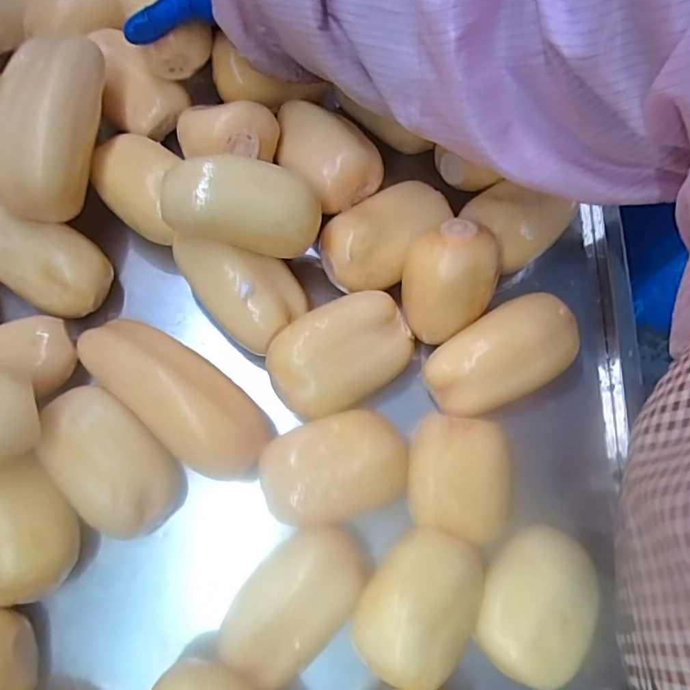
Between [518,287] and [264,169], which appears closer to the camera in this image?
[264,169]

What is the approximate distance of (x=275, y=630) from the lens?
0.37 meters

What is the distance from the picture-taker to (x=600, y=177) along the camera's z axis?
0.33 meters

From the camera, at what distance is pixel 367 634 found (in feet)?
1.20

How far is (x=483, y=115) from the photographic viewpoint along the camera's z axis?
0.33m

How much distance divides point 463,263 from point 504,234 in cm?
8.2

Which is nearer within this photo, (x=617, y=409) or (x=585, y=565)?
(x=585, y=565)

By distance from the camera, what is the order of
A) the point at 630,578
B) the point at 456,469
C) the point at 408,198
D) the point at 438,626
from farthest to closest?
the point at 408,198 > the point at 456,469 > the point at 438,626 > the point at 630,578

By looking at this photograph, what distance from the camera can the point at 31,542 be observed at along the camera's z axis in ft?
1.23

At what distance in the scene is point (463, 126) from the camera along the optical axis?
1.081ft

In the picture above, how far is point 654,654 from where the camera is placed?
22.3cm

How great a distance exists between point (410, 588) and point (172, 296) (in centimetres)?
34.3

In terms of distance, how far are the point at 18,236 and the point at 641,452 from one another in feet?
1.61

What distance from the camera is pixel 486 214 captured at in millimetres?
469

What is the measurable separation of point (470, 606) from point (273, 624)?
0.470ft

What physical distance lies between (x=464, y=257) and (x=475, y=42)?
152mm

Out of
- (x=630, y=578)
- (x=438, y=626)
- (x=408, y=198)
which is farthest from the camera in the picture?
(x=408, y=198)

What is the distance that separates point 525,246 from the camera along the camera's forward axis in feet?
1.52

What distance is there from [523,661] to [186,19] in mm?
583

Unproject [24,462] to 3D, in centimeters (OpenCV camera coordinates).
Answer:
(-24.5, 9.0, 39.4)

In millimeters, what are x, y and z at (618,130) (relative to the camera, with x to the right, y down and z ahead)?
(149, -117, 281)

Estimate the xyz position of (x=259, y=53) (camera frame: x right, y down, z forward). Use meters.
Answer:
(-0.071, -0.243, 0.431)

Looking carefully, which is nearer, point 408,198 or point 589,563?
point 589,563
